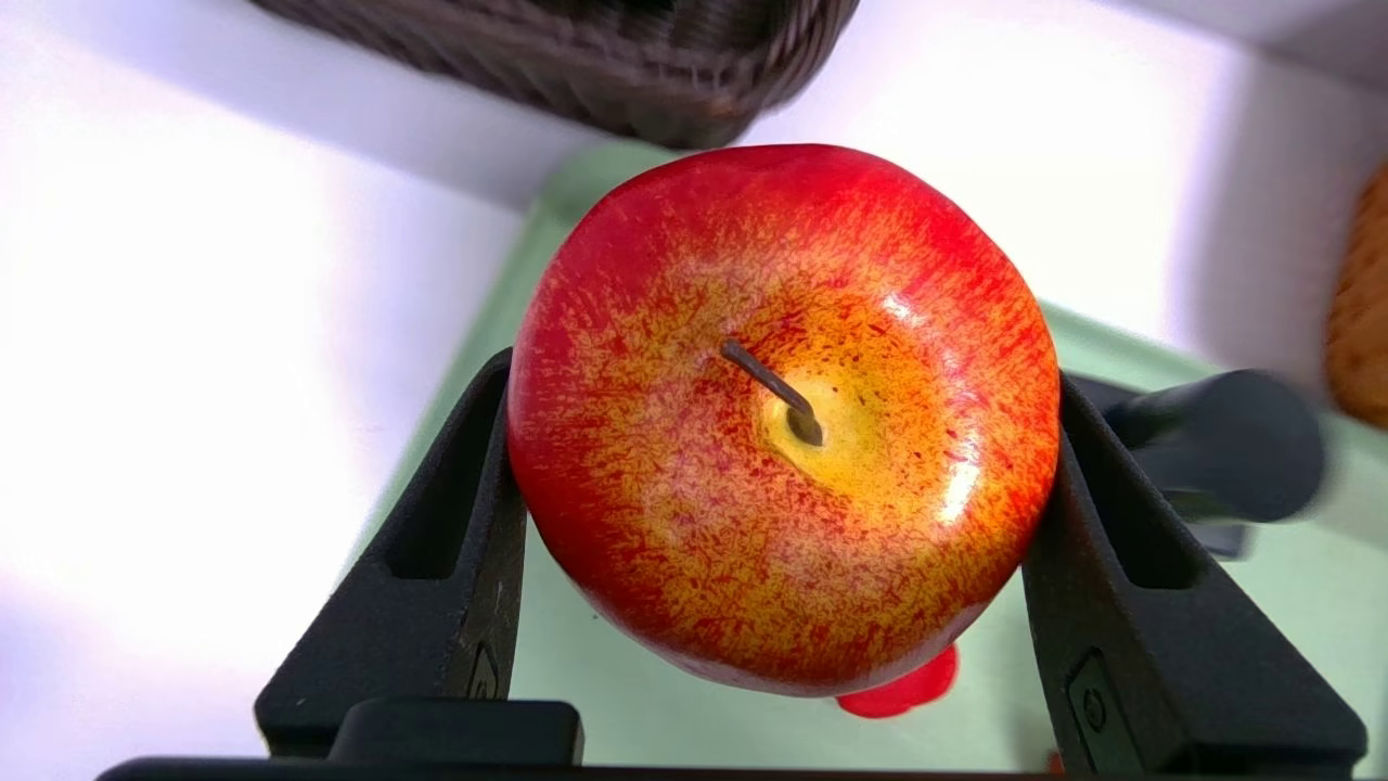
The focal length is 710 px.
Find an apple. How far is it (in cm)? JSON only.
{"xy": [783, 397], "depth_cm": 8.0}
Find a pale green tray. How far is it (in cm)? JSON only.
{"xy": [663, 719], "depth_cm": 25.3}
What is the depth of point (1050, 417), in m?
0.086
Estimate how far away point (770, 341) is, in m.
0.083
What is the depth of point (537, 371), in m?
0.087
